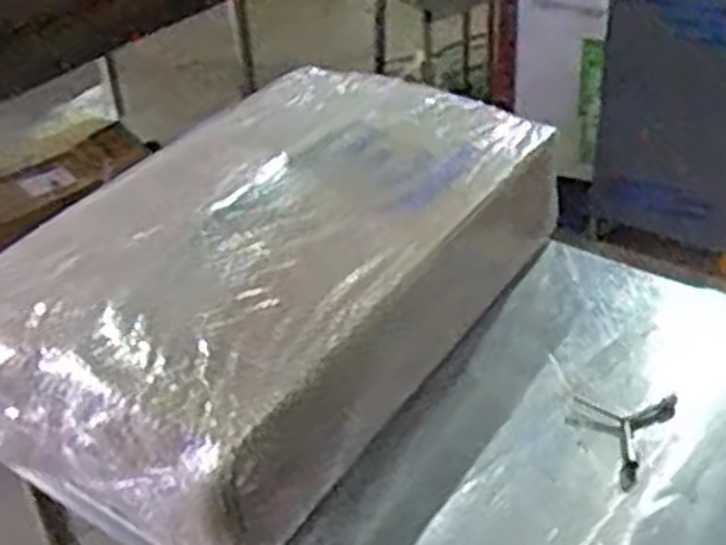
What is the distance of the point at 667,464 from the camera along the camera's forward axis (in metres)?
1.15

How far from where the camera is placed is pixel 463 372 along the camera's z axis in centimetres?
130.8

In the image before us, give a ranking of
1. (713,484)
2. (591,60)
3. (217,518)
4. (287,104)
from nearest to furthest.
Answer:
1. (217,518)
2. (713,484)
3. (287,104)
4. (591,60)

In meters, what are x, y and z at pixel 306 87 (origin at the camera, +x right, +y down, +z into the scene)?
(-0.083, -0.271, 1.488)

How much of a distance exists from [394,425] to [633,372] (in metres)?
0.32

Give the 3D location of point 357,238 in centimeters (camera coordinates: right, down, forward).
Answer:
(-0.7, -4.0, 118.6)

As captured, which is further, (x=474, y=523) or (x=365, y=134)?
(x=365, y=134)

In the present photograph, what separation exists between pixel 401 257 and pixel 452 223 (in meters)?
0.10

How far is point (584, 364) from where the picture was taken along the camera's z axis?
4.250 ft

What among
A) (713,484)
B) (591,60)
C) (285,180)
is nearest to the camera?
(713,484)

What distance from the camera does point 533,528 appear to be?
1066mm

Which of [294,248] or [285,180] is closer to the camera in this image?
[294,248]

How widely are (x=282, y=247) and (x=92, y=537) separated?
978mm

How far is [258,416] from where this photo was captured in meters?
0.96

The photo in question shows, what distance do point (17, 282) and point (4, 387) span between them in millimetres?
133

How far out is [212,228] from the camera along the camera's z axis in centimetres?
113.9

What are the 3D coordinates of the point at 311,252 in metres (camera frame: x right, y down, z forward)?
(-0.059, -0.023, 1.151)

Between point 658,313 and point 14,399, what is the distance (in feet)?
2.84

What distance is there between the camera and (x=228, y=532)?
1.01 meters

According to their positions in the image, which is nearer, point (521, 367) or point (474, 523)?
point (474, 523)

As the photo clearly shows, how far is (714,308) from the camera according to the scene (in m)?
1.44

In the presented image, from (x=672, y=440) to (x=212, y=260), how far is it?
582mm

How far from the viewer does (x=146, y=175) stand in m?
1.27
